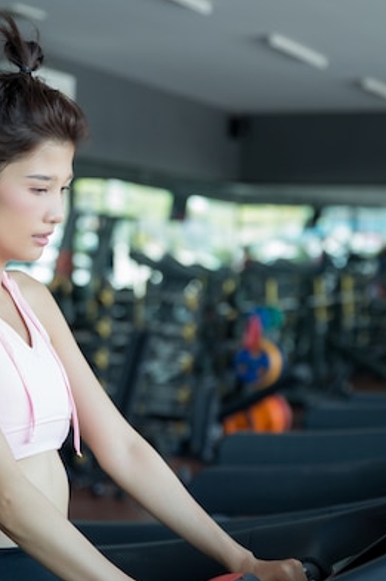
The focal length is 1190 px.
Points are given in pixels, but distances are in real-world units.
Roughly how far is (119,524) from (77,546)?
2.82 feet

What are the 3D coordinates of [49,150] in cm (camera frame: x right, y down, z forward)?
(-18, -18, 149)

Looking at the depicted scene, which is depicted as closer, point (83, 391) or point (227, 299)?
point (83, 391)

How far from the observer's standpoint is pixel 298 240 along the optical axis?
13603 mm

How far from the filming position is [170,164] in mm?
10320

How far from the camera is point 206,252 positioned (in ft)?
38.8

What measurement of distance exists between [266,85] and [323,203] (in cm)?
408

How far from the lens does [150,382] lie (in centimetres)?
780

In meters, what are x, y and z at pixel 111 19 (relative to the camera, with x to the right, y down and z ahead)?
(-0.49, -1.64, 7.22)

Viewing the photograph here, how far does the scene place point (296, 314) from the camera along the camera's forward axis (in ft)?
36.3

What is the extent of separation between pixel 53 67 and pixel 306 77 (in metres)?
1.99

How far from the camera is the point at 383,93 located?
32.0 feet

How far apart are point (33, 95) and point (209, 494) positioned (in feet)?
4.25

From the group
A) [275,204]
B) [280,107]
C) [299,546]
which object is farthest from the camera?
[275,204]

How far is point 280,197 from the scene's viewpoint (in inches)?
503

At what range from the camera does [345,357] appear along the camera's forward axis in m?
11.1

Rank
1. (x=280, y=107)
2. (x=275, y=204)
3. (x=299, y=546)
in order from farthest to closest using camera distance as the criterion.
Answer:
(x=275, y=204) → (x=280, y=107) → (x=299, y=546)

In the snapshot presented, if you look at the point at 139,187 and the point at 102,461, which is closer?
the point at 102,461

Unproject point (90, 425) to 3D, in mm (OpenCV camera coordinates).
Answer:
(-142, 187, 1652)

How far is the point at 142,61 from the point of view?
870 cm

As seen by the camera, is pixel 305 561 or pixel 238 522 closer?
pixel 305 561

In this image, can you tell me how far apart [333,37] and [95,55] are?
74.3 inches

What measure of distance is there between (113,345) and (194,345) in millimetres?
790
